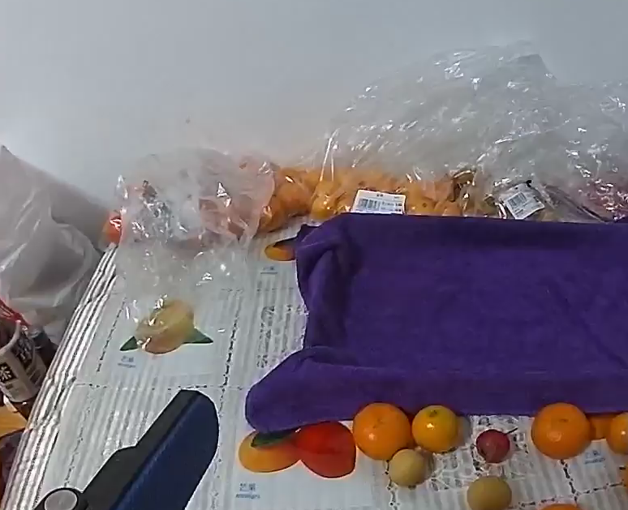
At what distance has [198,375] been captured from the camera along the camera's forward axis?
0.404m

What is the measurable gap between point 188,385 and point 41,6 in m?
0.523

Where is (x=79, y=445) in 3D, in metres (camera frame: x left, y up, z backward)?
(0.196, -0.149, -0.352)

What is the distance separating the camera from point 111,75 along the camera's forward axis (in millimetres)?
590

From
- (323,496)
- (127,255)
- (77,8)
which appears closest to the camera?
(323,496)

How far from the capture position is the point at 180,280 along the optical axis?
48.1 cm

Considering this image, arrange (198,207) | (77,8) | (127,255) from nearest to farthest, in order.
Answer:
(127,255) → (198,207) → (77,8)

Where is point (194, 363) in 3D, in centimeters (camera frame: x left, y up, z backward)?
(10.5, -9.1, -41.5)

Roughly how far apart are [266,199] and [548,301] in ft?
1.023

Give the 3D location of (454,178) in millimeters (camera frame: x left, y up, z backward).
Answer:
(-162, 89, -559)

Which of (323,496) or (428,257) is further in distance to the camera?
(428,257)

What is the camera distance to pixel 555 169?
1.692 ft

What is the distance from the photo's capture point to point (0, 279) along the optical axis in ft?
1.729

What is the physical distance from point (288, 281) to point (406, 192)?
0.167 m

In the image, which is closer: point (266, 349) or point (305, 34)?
point (266, 349)

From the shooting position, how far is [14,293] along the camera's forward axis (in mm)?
545

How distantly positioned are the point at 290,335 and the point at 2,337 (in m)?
0.322

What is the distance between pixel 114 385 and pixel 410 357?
25.5cm

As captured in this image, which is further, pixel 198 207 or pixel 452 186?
pixel 452 186

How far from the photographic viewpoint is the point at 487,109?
54.4 cm

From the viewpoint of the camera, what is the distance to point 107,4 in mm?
537

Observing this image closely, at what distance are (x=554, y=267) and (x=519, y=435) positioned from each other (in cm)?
20.9

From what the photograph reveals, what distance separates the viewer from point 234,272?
503 millimetres
